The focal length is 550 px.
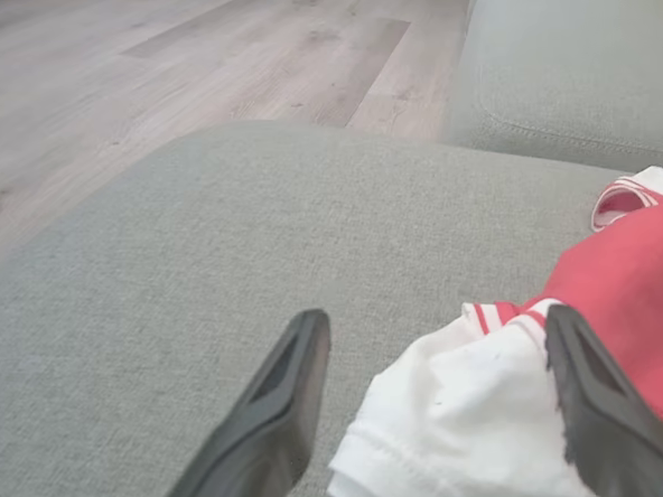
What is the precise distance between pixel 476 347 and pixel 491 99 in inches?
20.61

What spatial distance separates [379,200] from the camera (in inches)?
13.90

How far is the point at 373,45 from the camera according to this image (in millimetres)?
1979

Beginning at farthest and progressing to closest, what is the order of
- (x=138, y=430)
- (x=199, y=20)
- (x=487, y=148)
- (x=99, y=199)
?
(x=199, y=20)
(x=487, y=148)
(x=99, y=199)
(x=138, y=430)

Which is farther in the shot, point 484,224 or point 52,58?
point 52,58

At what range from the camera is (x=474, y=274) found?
28.6 centimetres

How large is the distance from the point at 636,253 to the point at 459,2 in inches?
109.60

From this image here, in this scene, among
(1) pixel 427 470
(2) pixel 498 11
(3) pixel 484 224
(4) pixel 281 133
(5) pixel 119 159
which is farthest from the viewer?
(5) pixel 119 159

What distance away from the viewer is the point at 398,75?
68.10 inches

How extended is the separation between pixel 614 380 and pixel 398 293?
198mm

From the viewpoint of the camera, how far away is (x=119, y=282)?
0.296 m

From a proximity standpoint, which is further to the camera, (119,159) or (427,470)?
(119,159)

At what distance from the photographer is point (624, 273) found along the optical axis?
0.205 m

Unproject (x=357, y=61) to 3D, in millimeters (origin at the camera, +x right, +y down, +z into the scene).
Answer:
(90, -608, 1819)

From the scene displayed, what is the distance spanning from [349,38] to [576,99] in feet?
5.089

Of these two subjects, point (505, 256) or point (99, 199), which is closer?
point (505, 256)

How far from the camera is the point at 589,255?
0.725ft

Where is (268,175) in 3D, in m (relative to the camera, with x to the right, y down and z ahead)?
(-0.041, -0.050, 0.392)

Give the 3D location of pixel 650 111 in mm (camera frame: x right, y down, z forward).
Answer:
(365, -161, 583)

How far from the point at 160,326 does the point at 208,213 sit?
3.94 inches

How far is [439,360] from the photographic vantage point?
0.615 feet

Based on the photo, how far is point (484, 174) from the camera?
39.7 centimetres

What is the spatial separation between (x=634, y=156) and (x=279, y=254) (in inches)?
17.65
